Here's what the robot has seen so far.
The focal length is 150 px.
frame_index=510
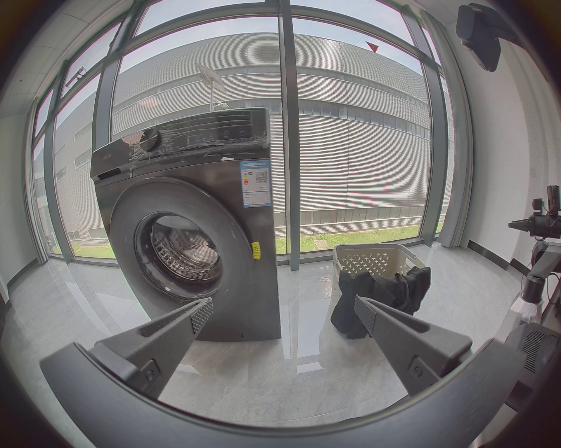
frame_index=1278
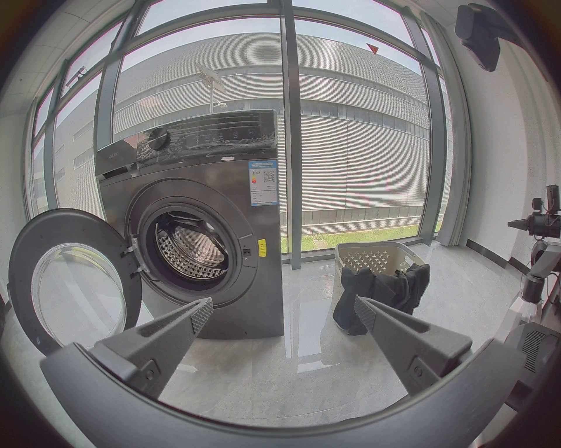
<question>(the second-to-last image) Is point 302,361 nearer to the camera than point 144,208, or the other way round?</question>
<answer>point 144,208</answer>
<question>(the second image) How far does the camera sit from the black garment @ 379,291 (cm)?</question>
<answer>~43.0 cm</answer>
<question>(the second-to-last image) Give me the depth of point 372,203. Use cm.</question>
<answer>~112.5 cm</answer>
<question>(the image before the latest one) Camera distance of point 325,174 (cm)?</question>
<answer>~101.2 cm</answer>
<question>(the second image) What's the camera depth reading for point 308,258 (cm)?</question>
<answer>~115.9 cm</answer>
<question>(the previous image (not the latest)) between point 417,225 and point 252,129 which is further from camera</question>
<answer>point 417,225</answer>
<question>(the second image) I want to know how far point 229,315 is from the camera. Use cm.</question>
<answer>~49.5 cm</answer>
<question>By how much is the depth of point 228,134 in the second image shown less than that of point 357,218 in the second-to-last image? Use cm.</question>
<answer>85.7 cm</answer>
